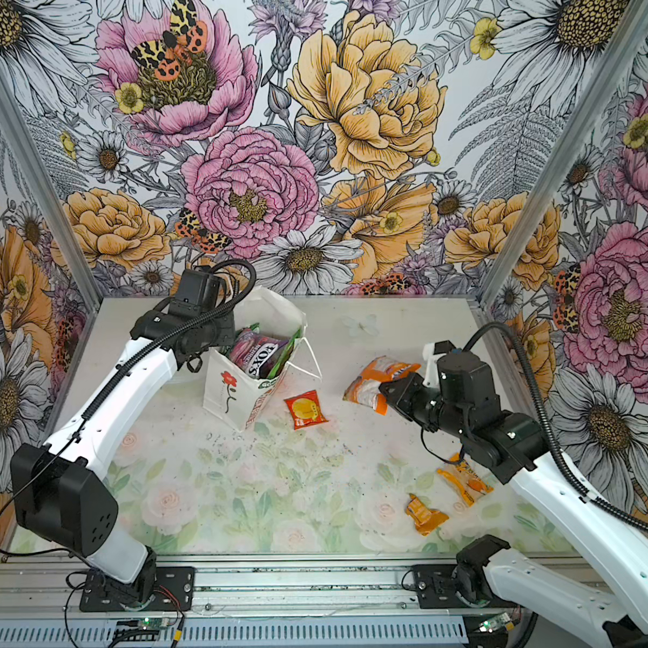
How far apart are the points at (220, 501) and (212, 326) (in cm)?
39.9
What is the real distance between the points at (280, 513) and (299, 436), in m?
0.176
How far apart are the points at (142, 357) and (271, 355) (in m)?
0.349
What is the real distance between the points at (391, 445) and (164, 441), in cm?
52.1
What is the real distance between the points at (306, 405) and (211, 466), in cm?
25.9
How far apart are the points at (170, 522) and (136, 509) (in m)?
0.077
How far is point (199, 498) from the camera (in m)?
0.862
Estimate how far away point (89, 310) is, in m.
1.239
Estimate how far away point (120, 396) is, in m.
0.492
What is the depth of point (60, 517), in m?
0.449
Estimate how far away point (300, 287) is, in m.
1.247
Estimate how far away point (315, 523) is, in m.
0.831
